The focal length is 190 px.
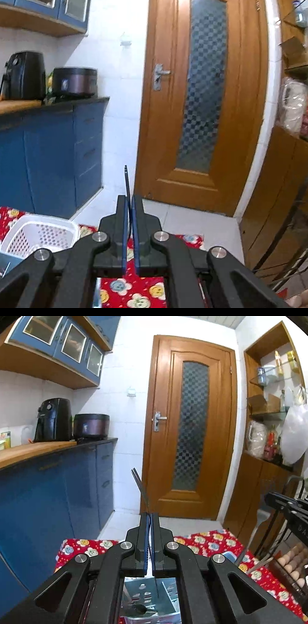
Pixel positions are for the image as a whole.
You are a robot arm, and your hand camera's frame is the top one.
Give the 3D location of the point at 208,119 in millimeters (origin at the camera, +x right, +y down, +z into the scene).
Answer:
(380, -233, 1246)

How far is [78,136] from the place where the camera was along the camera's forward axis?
3.610 feet

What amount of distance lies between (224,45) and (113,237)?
1344 mm

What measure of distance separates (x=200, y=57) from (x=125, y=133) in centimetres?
79.3

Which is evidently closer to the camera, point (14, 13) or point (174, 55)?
point (14, 13)

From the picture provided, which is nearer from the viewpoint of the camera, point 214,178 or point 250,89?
point 250,89

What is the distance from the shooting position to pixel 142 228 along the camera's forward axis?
8.7 centimetres

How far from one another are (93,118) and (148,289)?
1.166 metres

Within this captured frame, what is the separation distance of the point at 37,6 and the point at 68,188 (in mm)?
1168

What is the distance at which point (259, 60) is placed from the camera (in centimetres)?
102.4

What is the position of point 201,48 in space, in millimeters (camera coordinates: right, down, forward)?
(343, -702, 1091)

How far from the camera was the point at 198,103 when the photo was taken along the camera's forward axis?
1.222 m

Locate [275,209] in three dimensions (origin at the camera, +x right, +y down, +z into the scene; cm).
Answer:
(64.9, 28.3, 80.0)

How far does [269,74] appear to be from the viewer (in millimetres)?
1035

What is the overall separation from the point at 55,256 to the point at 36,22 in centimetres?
133.5

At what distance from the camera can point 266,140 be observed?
3.807ft

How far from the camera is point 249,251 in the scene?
36.95 inches

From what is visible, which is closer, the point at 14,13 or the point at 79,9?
the point at 14,13

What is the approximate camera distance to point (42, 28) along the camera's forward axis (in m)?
0.918

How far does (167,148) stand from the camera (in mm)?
1359

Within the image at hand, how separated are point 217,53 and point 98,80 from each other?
90.7cm
